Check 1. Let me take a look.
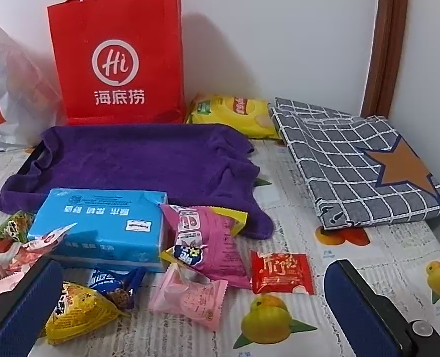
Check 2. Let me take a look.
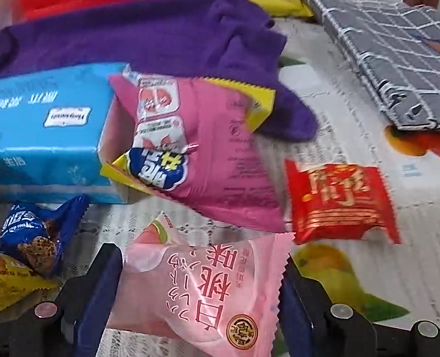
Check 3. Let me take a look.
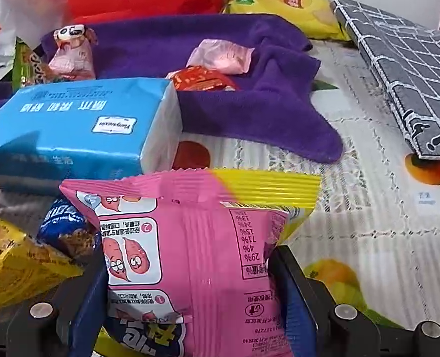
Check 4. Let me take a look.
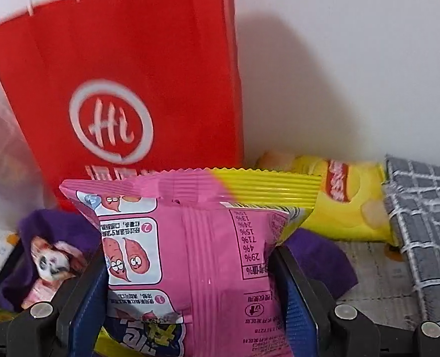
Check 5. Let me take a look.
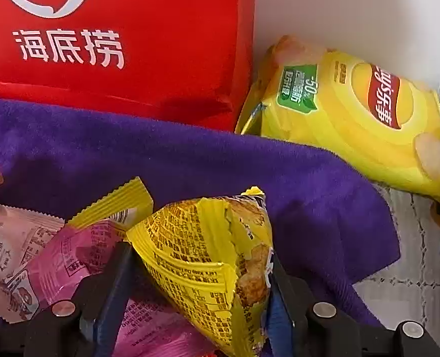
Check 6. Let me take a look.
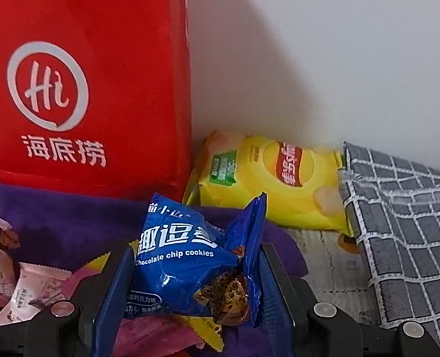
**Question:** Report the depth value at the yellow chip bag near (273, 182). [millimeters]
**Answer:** 315

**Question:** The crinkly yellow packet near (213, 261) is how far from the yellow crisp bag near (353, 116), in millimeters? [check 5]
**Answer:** 161

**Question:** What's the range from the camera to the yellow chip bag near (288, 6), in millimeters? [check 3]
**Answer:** 386

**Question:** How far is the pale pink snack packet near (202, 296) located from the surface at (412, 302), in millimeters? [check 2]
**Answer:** 125

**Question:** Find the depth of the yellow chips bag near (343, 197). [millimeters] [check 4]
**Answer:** 330

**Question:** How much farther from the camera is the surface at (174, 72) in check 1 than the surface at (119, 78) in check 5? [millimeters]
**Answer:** 312

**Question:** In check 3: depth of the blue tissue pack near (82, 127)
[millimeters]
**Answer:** 183

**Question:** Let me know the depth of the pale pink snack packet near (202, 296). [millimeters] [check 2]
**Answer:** 97

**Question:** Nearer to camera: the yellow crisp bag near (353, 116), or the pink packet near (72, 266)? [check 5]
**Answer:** pink packet

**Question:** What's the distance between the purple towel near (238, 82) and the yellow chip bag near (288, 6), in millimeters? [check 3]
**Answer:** 190

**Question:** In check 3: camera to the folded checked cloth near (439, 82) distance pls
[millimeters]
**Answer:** 285

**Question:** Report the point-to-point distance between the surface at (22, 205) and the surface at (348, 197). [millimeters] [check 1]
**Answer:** 463

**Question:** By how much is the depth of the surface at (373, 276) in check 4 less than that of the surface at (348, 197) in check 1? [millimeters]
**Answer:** 124

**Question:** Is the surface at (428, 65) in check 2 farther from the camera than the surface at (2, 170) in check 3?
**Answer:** yep

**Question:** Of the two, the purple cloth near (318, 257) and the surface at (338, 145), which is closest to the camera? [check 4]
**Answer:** purple cloth near (318, 257)

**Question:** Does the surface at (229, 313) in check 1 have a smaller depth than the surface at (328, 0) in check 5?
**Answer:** nope

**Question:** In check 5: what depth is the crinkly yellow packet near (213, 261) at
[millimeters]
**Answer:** 91

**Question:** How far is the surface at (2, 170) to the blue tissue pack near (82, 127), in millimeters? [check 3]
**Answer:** 86

